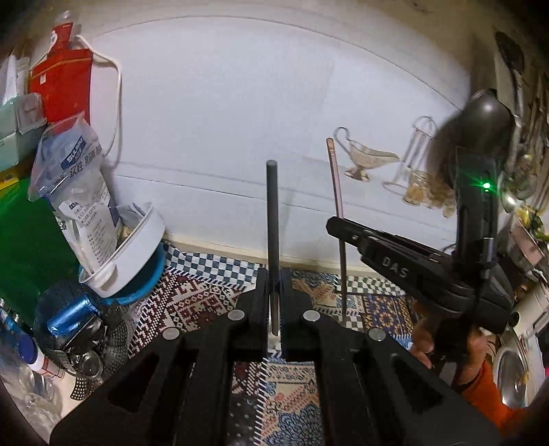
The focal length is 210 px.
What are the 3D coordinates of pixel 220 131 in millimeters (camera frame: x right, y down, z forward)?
(-83, -138, 296)

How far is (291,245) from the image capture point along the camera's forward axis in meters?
0.438

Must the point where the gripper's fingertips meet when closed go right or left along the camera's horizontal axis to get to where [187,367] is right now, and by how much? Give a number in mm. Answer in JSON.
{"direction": "left", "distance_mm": 30}

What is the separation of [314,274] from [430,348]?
0.356 m

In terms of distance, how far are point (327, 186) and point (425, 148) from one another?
0.207 metres

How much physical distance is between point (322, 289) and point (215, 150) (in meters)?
0.360

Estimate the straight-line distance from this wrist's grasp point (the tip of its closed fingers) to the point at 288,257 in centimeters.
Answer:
33.2

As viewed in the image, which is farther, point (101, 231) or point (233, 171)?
point (233, 171)

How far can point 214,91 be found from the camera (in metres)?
0.255

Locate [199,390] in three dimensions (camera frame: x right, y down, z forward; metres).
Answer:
(-0.019, 0.044, 0.039)

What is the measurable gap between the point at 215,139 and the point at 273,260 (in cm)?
24.5

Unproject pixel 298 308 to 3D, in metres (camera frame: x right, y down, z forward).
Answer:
(0.010, 0.036, 0.083)

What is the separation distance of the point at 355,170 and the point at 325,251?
0.194 m

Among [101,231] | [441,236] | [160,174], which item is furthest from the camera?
[441,236]

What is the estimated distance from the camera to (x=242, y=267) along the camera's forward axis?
0.437m

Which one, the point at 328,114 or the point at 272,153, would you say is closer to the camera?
the point at 328,114

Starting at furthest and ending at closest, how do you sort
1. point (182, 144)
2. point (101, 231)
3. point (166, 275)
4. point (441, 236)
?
point (441, 236), point (166, 275), point (182, 144), point (101, 231)

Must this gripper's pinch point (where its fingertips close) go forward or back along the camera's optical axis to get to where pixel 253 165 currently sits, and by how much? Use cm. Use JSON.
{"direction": "forward", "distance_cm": 20.2}

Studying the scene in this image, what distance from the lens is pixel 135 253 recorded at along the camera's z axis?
0.785 ft

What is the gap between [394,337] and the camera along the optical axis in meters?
0.372

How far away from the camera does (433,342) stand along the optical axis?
0.337 feet

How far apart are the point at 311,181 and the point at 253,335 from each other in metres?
0.309

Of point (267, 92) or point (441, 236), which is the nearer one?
point (267, 92)

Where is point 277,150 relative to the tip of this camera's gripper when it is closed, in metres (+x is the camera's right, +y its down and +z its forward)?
(0.005, -0.146, 0.186)

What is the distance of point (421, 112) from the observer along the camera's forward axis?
25.7 centimetres

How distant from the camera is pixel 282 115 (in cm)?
28.2

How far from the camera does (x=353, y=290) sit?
465mm
